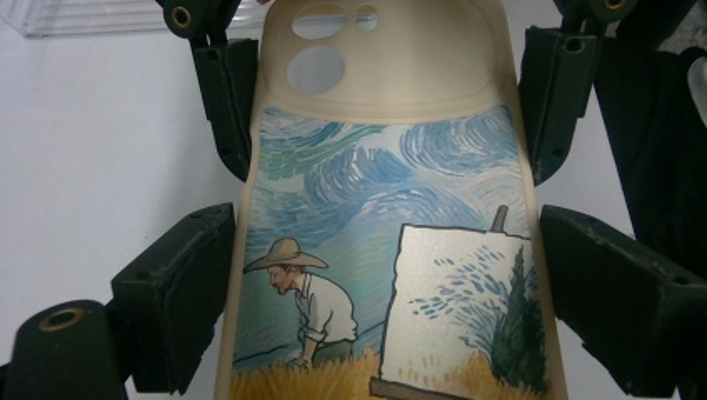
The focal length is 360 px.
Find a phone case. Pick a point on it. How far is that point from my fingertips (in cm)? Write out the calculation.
Where the fingertips would meet: at (384, 224), depth ≈ 11.4 cm
Phone case: at (389, 305), depth ≈ 7.9 cm
Ahead = object depth - fingertip depth = 7.9 - 11.4 = -3.5 cm
Right of the fingertips ≈ -0.2 cm
Down from the fingertips ≈ 1.6 cm
Straight-line distance = sqrt(ahead^2 + right^2 + down^2) = sqrt((-3.5)^2 + (-0.2)^2 + 1.6^2) = 3.9 cm
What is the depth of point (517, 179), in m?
0.089
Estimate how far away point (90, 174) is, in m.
0.219
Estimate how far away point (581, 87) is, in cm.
9.2
